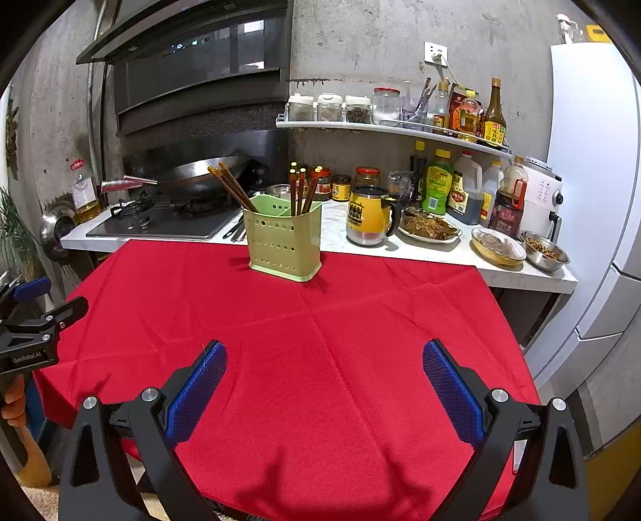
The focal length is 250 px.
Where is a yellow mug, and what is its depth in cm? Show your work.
Pixel: (370, 205)
Endpoints: (347, 213), (400, 218)
Span in the image = √((400 − 347)² + (218 − 213)²) = 53 px
True span ≈ 12.2 cm
Distance = focal length × true span / span in the image = 250 × 12.2 / 53 = 57.5 cm
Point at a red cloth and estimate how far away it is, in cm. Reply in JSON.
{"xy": [325, 420], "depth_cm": 25.1}
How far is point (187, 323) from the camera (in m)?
0.362
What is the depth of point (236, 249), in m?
0.563
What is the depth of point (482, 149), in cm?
61.1
